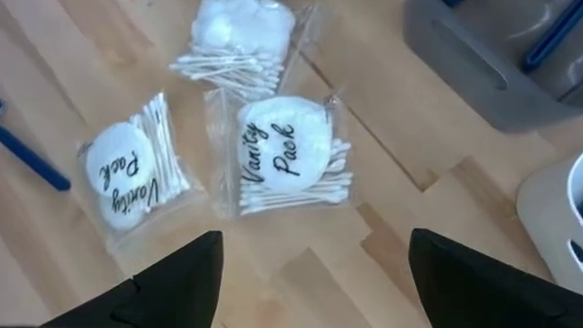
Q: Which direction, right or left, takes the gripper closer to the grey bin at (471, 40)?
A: right
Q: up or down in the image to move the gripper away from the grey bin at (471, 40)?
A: down
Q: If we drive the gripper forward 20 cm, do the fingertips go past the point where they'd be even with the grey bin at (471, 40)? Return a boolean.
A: true
